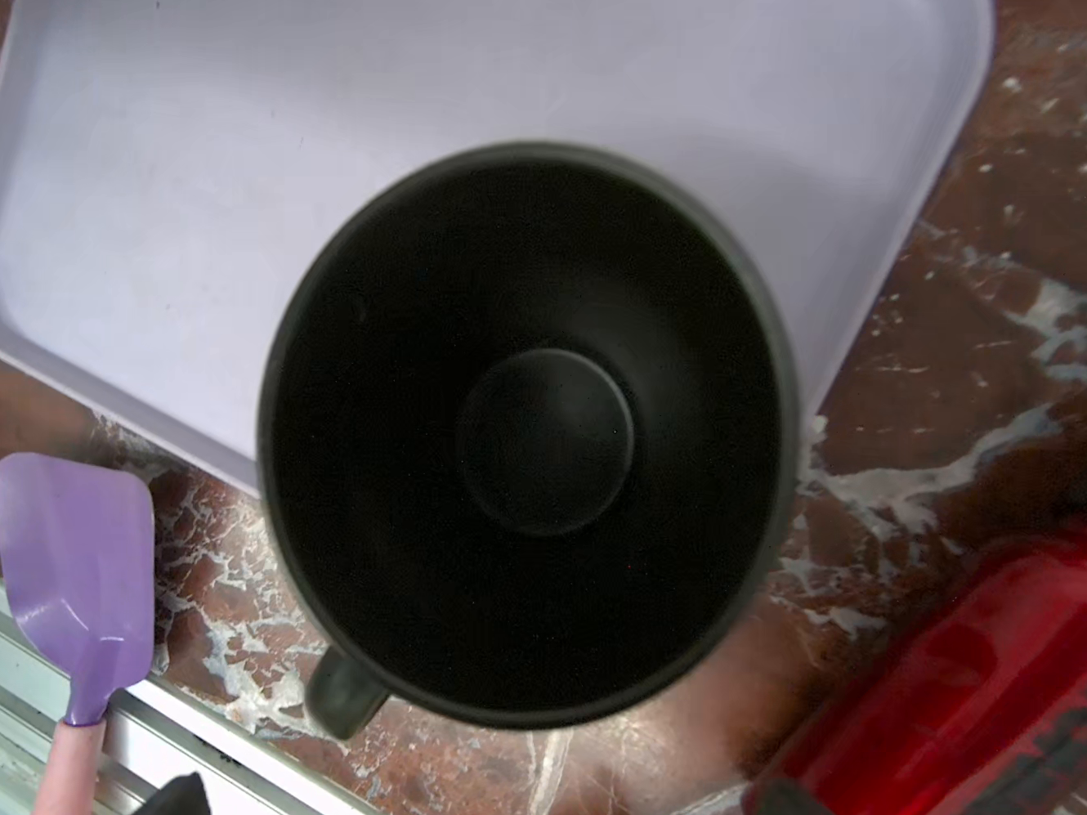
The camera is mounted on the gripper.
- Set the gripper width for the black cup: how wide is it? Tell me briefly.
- Probably around 3.4 in.
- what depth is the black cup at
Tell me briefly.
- Looks like 7.2 in.
